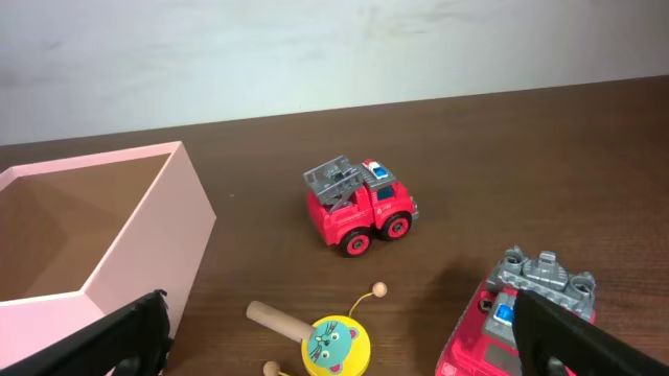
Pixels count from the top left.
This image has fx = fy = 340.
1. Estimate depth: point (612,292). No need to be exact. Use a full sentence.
Point (612,292) is at a depth of 26 centimeters.
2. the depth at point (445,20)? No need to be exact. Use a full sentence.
Measured from the camera, point (445,20) is 52 centimeters away.
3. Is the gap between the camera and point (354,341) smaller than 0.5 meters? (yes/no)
yes
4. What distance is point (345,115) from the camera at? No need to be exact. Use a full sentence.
Point (345,115) has a depth from the camera of 58 centimeters.
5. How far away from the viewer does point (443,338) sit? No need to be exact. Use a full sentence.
The z-distance from the camera to point (443,338) is 25 centimeters.
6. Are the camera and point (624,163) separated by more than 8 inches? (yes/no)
yes
